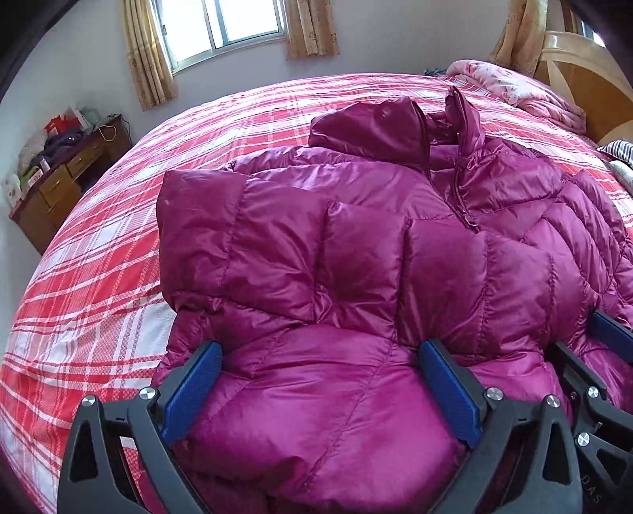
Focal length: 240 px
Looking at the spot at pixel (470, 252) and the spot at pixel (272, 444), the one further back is the spot at pixel (470, 252).
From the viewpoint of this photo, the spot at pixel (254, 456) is 6.6 cm away.
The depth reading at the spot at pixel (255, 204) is 11.5 cm.
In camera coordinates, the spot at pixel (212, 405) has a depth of 8.4 cm.
